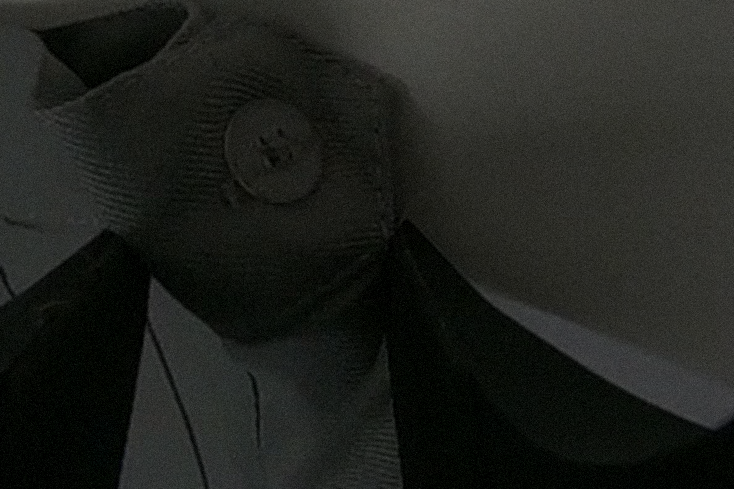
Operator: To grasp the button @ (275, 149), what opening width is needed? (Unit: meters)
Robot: 0.013 metres.
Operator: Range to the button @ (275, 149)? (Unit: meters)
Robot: 0.136 metres.
